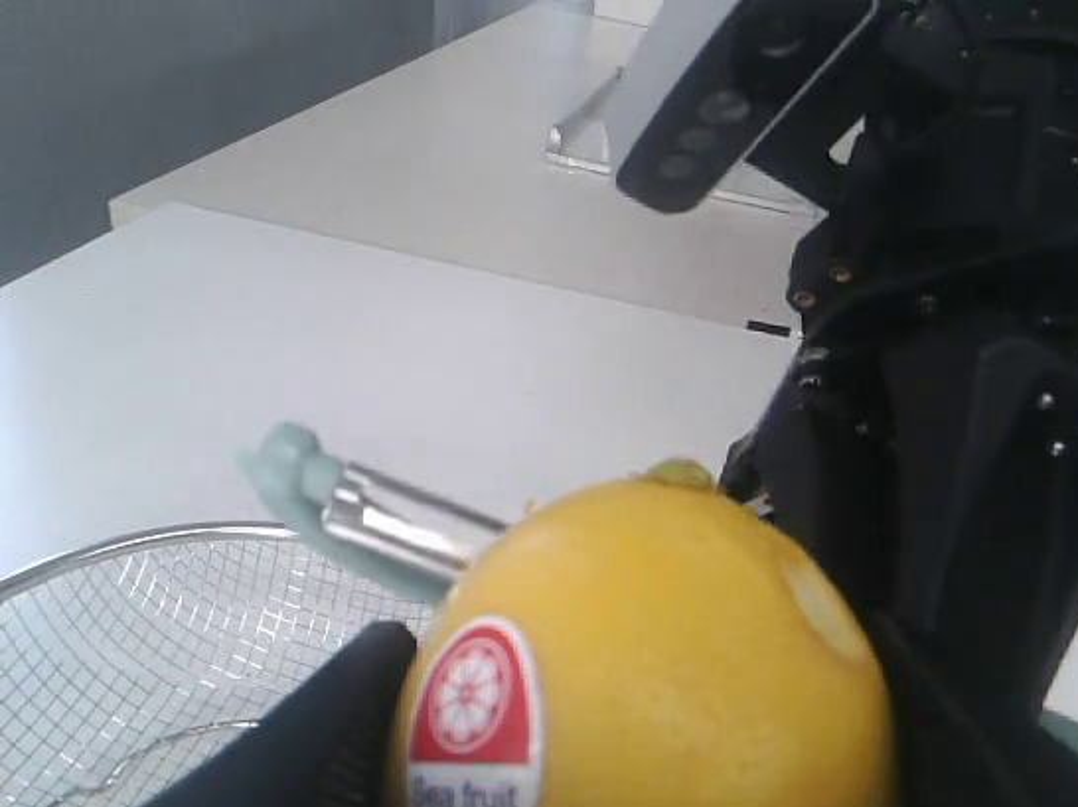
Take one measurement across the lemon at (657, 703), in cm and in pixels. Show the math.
True span ~ 4.9 cm
Opposite edges: (399, 703), (887, 703)
Apparent span = 887 - 399 = 488 px
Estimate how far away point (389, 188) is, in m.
0.950
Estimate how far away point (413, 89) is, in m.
1.284
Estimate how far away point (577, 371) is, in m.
0.659
